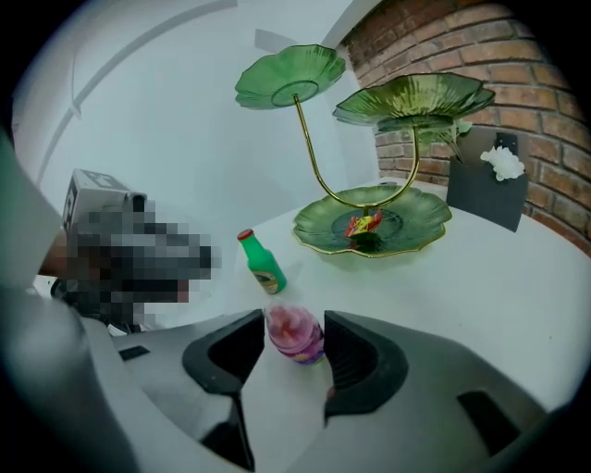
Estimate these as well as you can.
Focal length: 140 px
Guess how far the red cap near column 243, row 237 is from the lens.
5.9 in
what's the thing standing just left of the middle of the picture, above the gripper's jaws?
a small green bottle with a red cap
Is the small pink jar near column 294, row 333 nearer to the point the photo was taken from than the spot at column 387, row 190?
yes
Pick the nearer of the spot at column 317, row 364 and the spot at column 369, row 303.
the spot at column 317, row 364
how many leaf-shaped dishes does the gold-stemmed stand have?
three dishes
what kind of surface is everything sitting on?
it's all on a smooth white tabletop.
